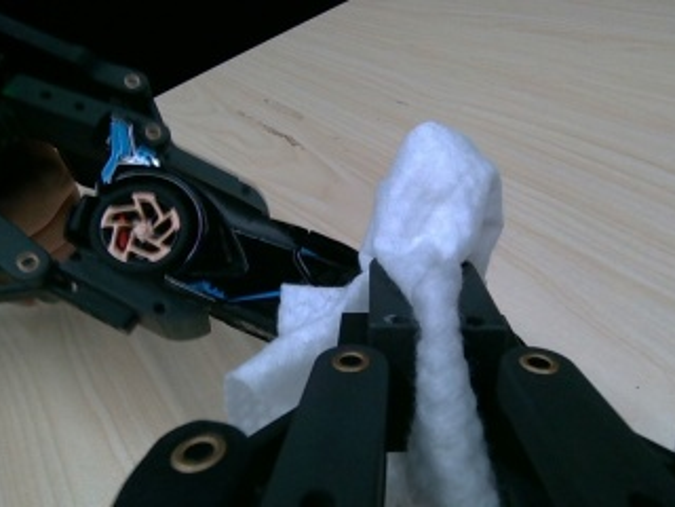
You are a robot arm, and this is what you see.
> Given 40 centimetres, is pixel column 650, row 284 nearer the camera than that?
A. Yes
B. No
A
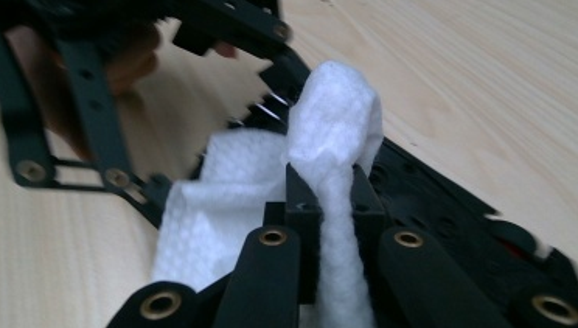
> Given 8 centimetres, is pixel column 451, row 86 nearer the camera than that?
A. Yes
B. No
B
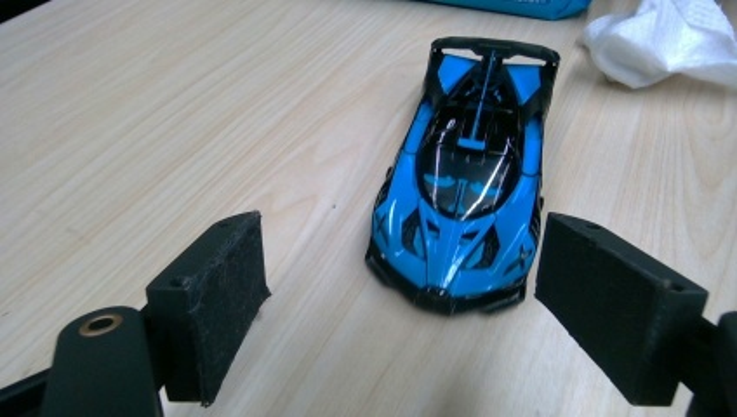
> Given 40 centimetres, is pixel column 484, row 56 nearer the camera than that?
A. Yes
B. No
A
